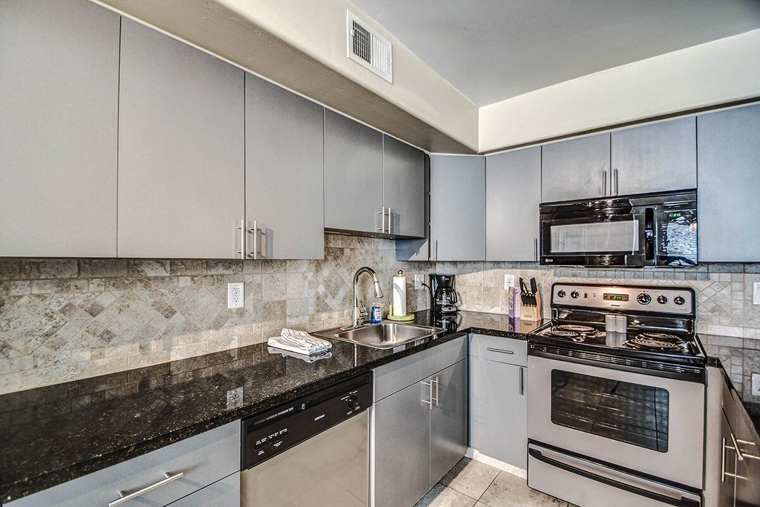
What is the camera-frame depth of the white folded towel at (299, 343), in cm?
166.6
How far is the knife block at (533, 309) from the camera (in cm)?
261.3
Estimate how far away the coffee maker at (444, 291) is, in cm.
293.6
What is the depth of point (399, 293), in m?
2.568
